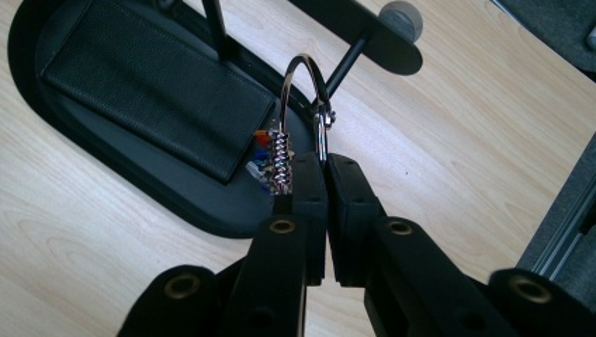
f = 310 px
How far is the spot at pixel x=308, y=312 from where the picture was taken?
around 29.9 cm
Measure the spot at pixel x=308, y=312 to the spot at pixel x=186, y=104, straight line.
around 23.2 cm
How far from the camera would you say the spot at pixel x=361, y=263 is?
around 8.2 cm
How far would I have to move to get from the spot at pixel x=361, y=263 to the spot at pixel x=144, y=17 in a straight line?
around 31.5 cm
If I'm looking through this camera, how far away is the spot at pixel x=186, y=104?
around 28.4 cm
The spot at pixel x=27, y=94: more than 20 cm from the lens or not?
yes
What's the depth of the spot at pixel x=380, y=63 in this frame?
around 14.4 cm
